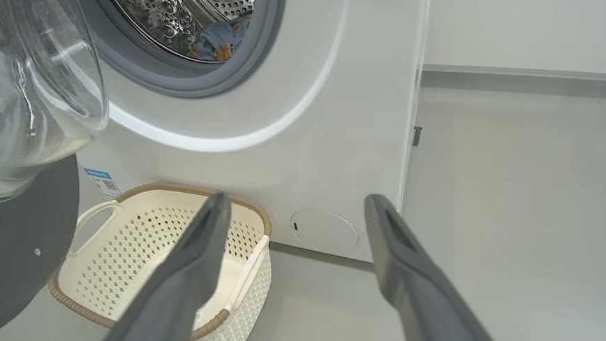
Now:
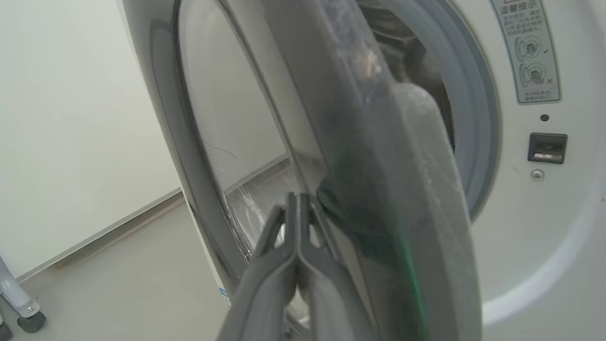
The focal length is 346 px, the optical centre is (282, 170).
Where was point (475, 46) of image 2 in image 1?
out of view
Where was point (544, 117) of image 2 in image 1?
out of view
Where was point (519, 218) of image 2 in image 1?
[309, 13]
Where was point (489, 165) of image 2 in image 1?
out of view
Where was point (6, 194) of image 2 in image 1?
out of view
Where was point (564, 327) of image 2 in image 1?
[348, 99]
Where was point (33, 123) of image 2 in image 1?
out of view
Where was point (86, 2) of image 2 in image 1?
out of view
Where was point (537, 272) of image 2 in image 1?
[326, 59]
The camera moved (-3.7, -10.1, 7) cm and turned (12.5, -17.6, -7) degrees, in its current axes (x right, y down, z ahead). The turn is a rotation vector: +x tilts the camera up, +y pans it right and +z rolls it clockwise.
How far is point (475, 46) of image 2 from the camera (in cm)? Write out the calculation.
In image 1: out of view, so can't triangulate
Depth ≈ 22.0 cm
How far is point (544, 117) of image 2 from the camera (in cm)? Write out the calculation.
In image 1: out of view, so can't triangulate
Depth ≈ 21.5 cm
